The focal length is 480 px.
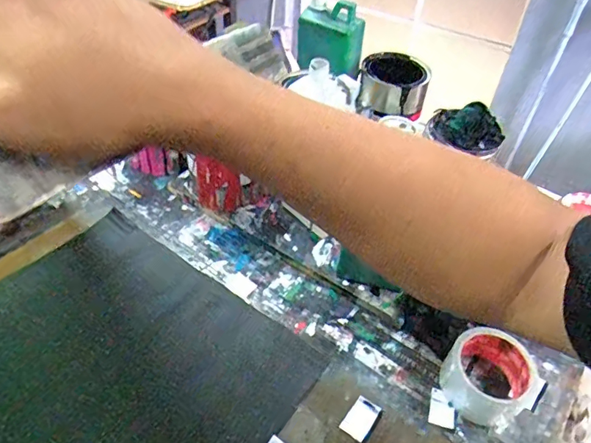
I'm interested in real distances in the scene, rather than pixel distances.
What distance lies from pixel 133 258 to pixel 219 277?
0.376 feet

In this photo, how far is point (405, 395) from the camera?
518 millimetres

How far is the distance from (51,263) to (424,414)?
1.583 feet

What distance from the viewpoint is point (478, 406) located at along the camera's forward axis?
510mm

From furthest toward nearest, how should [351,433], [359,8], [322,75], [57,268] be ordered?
[359,8], [57,268], [322,75], [351,433]

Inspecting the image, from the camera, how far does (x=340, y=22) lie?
719 mm

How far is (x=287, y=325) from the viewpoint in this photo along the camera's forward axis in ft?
1.887

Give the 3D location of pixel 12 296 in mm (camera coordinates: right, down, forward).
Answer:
(-333, 89, 591)

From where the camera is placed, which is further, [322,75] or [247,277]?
[247,277]

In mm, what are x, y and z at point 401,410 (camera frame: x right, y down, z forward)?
(114, 204, 504)

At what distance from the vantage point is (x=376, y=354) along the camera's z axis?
55.1 centimetres

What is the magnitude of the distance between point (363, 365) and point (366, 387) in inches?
1.06

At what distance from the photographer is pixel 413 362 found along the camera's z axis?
548 millimetres

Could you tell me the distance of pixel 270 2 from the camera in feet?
6.876

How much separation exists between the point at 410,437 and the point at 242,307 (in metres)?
0.244

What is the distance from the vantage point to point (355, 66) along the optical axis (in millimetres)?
749

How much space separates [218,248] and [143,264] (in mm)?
97

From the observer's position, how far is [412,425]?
0.495m

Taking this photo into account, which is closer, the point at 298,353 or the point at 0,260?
the point at 298,353

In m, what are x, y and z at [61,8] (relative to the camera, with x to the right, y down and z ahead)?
(-0.092, -0.084, 0.197)

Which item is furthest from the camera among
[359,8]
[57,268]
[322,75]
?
[359,8]

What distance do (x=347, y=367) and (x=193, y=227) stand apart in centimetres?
29.2
